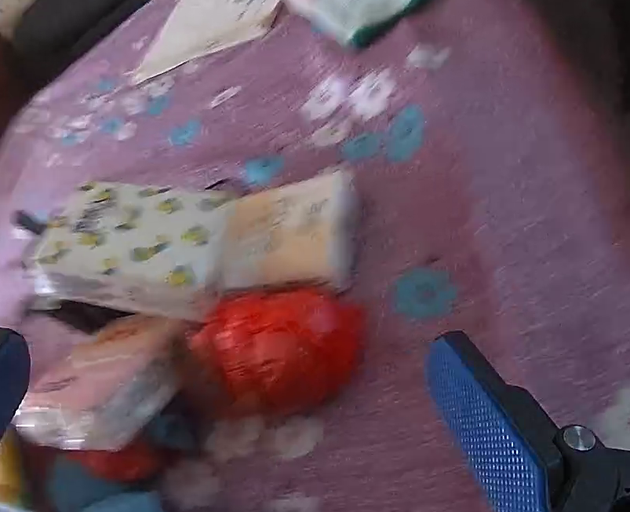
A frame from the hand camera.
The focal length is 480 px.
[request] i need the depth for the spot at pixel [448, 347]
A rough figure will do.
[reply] Depth: 10 cm.
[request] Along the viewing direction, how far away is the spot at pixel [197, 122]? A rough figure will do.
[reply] 31 cm or so.
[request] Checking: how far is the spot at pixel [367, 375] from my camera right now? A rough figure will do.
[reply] The camera is 16 cm from the spot at pixel [367, 375].
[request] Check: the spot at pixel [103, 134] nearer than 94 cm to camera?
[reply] yes
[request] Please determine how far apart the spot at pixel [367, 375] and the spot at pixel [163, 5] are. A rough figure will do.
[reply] Roughly 54 cm.
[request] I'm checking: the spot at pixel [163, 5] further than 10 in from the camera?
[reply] yes
